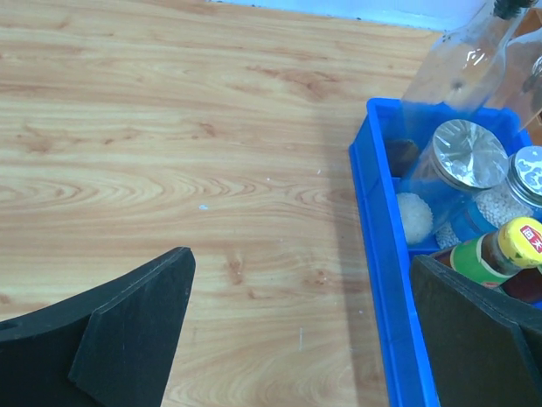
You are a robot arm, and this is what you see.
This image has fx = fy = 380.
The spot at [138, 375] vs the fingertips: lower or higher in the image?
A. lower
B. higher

A. lower

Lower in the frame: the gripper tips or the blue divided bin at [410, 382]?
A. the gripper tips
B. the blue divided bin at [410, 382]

B. the blue divided bin at [410, 382]

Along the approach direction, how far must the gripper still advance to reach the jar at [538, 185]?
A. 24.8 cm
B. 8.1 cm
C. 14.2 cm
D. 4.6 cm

C. 14.2 cm

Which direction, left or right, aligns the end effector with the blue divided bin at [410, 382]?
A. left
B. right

B. right

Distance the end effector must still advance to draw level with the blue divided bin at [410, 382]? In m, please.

0.015 m

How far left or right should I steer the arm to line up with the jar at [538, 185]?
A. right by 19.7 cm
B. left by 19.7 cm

A. right by 19.7 cm

